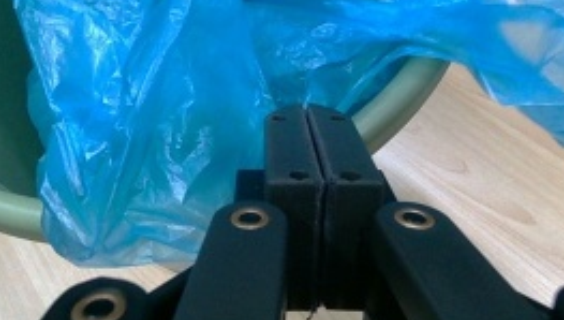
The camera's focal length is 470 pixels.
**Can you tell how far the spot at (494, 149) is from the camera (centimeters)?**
33.2 cm.

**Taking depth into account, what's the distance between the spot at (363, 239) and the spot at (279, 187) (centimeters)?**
1.6 cm.

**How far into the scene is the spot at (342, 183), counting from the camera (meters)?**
0.077 m.

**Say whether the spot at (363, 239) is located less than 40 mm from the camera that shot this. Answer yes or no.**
No.

